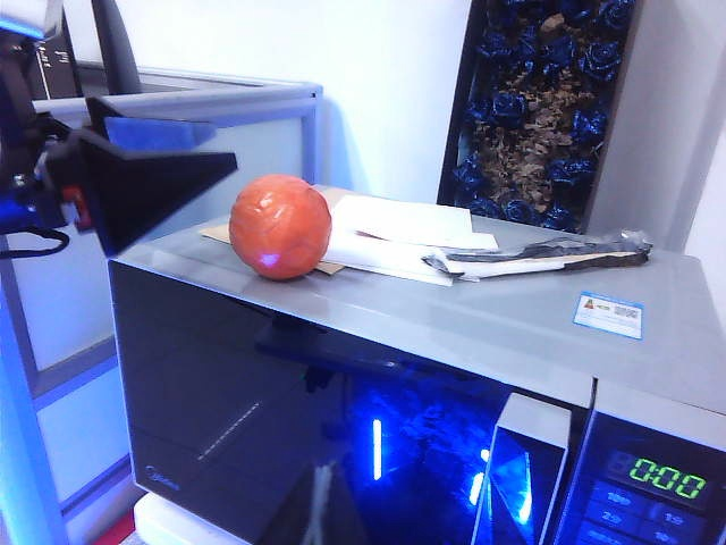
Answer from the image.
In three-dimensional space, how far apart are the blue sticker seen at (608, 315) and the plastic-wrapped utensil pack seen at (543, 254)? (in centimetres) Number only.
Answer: 9.1
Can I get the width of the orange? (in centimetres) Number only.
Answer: 7.4
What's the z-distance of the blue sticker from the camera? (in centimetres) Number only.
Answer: 37.9
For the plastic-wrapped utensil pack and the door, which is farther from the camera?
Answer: plastic-wrapped utensil pack
